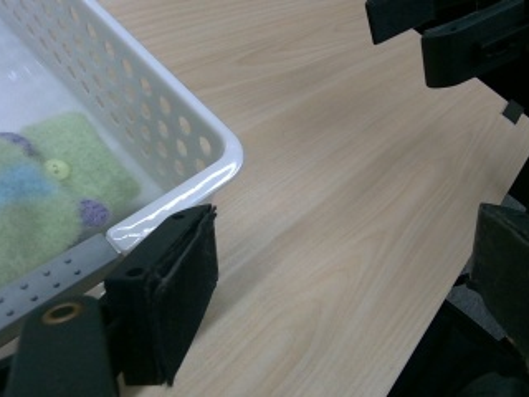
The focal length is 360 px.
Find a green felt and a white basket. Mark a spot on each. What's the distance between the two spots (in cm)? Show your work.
Green felt: at (63, 136), depth ≈ 17.7 cm
White basket: at (182, 146), depth ≈ 17.7 cm
Gap across the image ≈ 6.0 cm
Depth gap = 17.7 - 17.7 = 0.0 cm
Total distance = √(gap across the image² + depth gap²) = √(6.0² + 0.0²) = 6.0 cm
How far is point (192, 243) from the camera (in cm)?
7.4
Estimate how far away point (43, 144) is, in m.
0.17
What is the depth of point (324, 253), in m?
0.23
